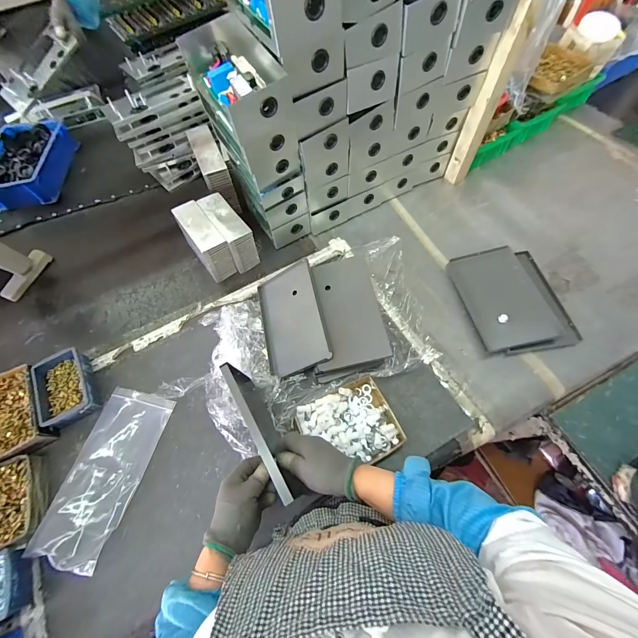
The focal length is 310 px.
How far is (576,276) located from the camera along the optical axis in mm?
746

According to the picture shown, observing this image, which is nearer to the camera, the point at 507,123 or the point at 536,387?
the point at 536,387

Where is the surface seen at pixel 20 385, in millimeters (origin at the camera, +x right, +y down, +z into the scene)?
(-646, 144, 656)

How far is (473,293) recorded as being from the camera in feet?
2.32

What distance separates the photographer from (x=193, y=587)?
1.263 feet

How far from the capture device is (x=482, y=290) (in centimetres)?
70.6

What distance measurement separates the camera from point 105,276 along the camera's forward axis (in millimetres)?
827

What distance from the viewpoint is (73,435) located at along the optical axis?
639 mm

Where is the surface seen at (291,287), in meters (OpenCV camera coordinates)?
(-0.066, -0.072, 0.712)

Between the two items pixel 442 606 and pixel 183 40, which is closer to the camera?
pixel 442 606

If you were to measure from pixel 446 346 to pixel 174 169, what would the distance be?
0.94 metres

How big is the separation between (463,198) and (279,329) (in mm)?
653

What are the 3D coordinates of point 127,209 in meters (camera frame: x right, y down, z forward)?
(-0.578, -0.328, 0.919)

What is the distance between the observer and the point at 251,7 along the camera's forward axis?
487mm

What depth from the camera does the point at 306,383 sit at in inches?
25.58

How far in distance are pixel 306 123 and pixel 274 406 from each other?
541 millimetres

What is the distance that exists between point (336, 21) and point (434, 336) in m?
0.58

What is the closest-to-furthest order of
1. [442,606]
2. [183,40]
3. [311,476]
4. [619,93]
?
[442,606] → [311,476] → [183,40] → [619,93]

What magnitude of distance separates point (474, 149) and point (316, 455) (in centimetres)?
84.8

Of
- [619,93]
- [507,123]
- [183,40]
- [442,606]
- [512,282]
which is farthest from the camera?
[619,93]

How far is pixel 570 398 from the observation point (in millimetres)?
620

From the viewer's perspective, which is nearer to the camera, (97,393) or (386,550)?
(386,550)

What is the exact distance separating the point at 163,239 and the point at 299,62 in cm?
59.8
